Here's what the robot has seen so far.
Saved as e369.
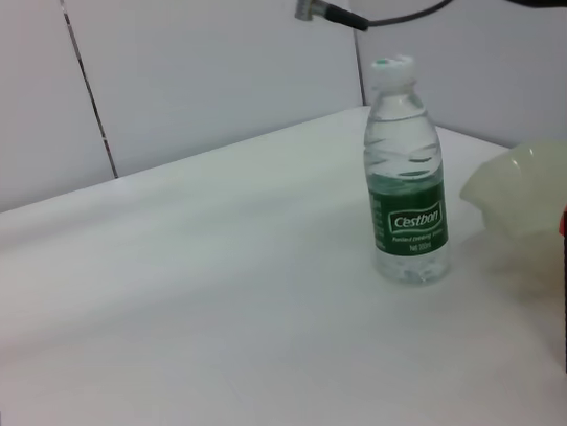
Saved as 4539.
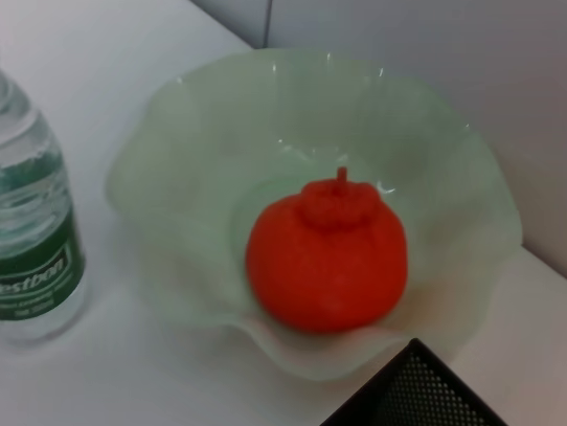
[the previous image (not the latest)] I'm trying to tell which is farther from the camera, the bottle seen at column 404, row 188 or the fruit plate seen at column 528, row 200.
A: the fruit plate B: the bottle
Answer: A
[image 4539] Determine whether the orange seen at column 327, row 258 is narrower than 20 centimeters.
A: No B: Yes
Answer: B
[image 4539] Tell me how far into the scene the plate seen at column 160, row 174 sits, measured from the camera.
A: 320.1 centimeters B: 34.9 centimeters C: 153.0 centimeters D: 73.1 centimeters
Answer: B
